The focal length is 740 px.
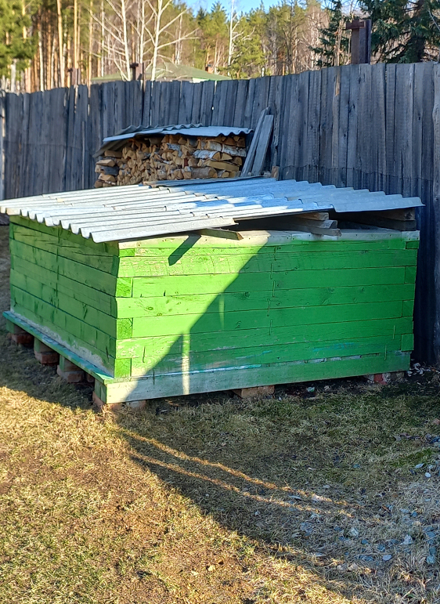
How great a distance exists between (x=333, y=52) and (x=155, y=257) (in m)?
21.3

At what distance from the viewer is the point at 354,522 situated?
3.79m

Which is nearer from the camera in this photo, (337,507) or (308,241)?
(337,507)

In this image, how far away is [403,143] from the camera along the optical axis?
6269 millimetres

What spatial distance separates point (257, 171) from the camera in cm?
776

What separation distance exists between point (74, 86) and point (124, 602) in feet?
35.1

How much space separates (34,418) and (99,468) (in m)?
0.95

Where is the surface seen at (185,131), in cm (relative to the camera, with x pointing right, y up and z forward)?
(-39, 196, 844)

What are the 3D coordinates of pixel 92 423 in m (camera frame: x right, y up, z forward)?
(-0.87, -0.83, 5.05)

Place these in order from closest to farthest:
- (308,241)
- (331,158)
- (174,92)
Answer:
(308,241) → (331,158) → (174,92)

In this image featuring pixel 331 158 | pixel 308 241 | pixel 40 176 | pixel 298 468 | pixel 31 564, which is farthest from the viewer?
pixel 40 176

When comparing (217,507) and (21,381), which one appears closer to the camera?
(217,507)

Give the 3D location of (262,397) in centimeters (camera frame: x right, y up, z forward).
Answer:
(32, -72, 558)

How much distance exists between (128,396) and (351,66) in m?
3.72

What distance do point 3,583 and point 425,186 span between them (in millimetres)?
4465

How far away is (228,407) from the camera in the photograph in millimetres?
5395

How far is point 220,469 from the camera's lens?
175 inches

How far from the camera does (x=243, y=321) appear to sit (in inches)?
212

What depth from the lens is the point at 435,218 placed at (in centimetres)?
601

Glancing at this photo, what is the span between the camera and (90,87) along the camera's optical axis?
38.5ft

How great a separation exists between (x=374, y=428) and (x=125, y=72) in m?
36.3

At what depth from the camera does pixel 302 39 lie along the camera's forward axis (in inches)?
1371

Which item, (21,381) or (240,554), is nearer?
(240,554)
